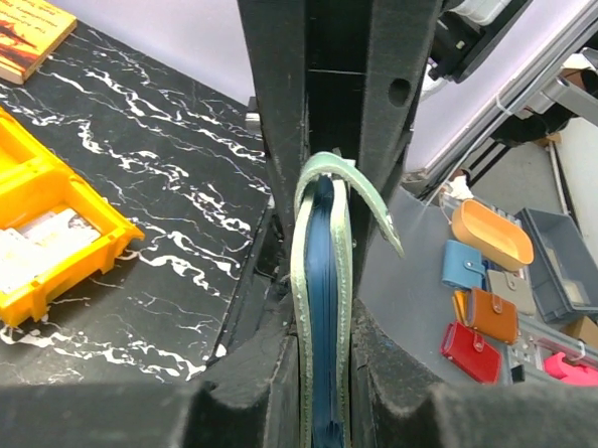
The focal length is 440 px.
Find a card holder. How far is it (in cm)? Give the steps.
Position in the image: (466, 349)
Opposite edges: (445, 332), (498, 373)
Size in pixels = sqrt((498 - 445)^2 + (373 - 332)^2) = 67 px
True size: about 11.1 cm
Depth = focal length * true size / size in pixels = 440 * 11.1 / 67 = 72.9 cm
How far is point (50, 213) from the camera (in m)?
0.536
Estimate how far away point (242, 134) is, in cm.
77.7
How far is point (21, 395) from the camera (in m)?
0.032
